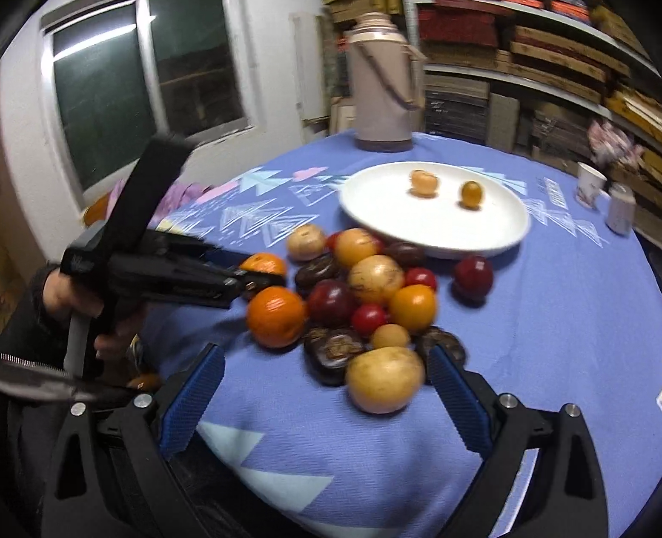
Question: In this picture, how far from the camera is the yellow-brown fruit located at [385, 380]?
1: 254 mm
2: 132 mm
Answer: 2: 132 mm

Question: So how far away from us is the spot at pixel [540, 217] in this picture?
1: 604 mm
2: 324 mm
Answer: 2: 324 mm

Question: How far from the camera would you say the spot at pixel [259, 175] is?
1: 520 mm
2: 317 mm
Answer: 1: 520 mm

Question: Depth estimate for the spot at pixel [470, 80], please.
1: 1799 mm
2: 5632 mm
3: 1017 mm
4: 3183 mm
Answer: 3: 1017 mm

